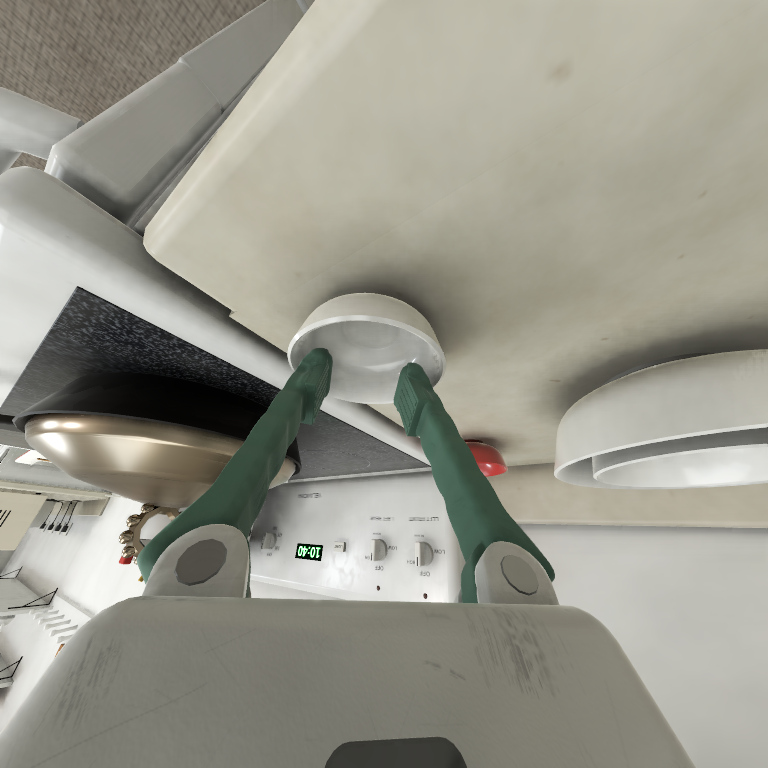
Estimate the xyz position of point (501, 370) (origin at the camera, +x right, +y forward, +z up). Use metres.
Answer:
(0.104, 0.240, 0.012)

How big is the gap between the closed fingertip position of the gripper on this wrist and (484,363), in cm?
11.5

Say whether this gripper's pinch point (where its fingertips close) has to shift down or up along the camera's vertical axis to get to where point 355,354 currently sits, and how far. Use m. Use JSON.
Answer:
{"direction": "up", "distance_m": 0.020}

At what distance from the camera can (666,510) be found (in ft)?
1.29

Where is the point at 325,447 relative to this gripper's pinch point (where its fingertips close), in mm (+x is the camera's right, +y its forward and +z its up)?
(-83, 266, -107)

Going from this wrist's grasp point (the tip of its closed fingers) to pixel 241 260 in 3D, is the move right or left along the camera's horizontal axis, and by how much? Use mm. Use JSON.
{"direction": "left", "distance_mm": 69}

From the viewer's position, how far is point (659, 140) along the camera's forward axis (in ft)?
0.33

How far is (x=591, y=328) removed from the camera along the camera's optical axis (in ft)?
0.62

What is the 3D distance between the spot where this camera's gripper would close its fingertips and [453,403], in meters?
0.16

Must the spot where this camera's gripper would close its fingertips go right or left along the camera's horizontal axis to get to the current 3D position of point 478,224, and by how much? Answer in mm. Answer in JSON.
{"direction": "right", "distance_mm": 58}

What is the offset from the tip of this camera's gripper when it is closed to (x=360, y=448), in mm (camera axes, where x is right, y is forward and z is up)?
(-25, 261, -107)

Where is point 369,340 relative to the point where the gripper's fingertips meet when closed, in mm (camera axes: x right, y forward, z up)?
(2, 25, 29)

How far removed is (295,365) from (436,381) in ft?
0.31

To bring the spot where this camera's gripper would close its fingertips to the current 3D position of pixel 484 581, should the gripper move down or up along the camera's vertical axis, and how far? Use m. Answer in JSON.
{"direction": "down", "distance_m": 0.053}

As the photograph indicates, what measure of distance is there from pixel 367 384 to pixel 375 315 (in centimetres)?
9.3

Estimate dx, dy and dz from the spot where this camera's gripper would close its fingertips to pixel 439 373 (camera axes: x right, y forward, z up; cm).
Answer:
(4.8, -0.2, 0.4)

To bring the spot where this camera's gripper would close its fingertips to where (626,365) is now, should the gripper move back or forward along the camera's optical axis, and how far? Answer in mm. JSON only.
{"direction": "forward", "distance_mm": 49}

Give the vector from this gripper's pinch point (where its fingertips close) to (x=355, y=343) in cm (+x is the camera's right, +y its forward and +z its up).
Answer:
(-0.9, 2.9, 2.8)

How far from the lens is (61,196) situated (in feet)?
0.47

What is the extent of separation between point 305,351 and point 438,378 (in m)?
0.09
